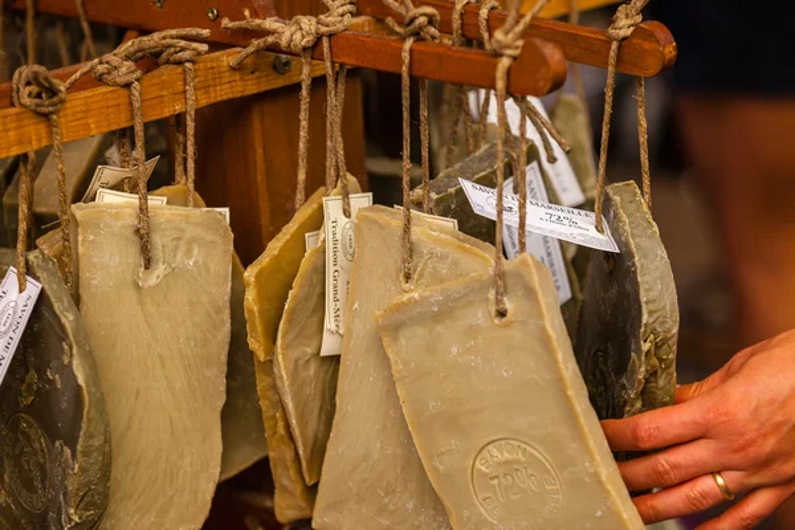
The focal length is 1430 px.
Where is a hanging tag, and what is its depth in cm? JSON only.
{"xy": [338, 265], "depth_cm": 83.4}
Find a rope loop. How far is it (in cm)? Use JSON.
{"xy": [37, 90], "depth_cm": 77.0}
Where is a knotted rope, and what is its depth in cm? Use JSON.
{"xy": [131, 78], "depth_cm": 80.2}
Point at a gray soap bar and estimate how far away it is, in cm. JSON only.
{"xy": [628, 314], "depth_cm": 81.2}
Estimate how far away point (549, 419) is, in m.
0.741
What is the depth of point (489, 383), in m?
0.755
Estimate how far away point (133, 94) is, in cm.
80.5
